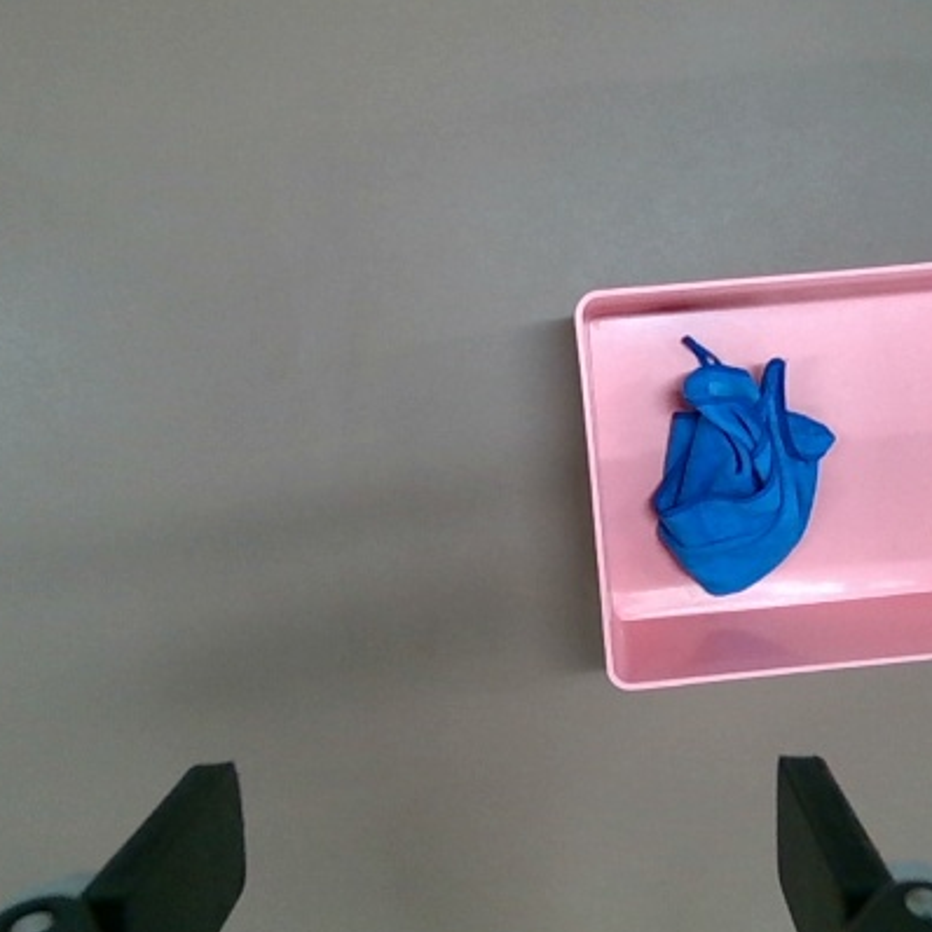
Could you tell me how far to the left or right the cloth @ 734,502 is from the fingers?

Around 12.2 cm to the right.

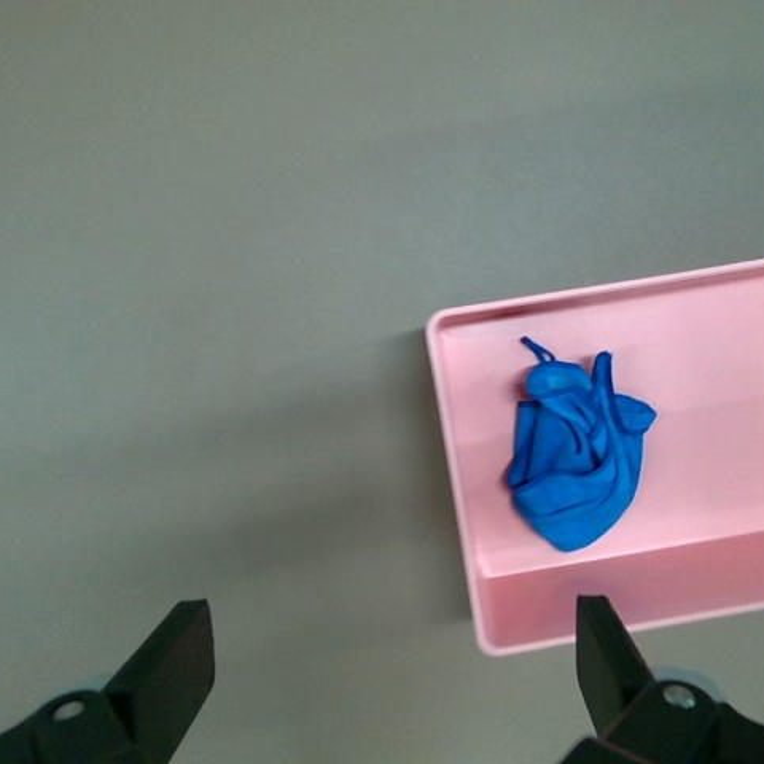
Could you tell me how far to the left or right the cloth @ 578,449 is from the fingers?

Around 12.3 cm to the right.

